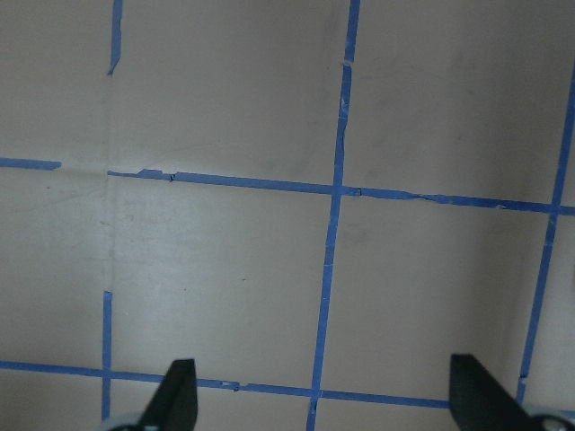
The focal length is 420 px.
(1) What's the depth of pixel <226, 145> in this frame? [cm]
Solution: About 45 cm
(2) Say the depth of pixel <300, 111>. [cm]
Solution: About 44 cm
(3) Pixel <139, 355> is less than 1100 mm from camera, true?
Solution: Yes
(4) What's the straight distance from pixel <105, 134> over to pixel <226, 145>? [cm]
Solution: About 13 cm
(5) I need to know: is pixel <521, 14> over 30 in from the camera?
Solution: No
